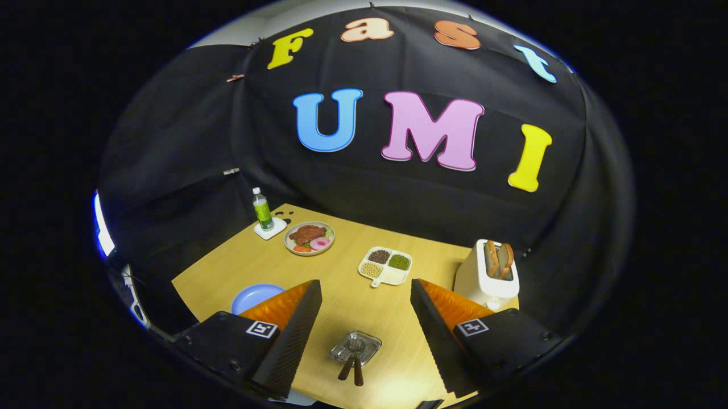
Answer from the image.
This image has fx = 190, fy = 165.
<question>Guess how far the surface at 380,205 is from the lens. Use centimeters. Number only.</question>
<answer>79.3</answer>
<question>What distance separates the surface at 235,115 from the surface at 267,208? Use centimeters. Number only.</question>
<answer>75.0</answer>
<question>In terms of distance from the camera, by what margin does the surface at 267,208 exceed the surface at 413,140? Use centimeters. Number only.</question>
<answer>14.4</answer>
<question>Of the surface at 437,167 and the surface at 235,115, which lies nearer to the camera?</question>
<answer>surface at 437,167</answer>
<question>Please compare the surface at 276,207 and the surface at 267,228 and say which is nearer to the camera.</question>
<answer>surface at 267,228</answer>
